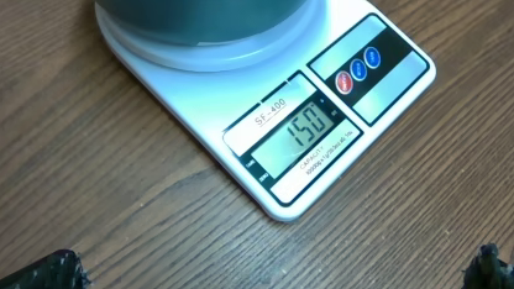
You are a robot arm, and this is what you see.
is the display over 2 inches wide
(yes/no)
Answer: no
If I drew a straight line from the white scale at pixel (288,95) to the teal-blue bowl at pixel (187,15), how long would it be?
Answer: 3.2 inches
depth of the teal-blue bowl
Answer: 7.2 inches
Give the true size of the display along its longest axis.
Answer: 2.0 inches
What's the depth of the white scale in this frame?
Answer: 9.5 inches
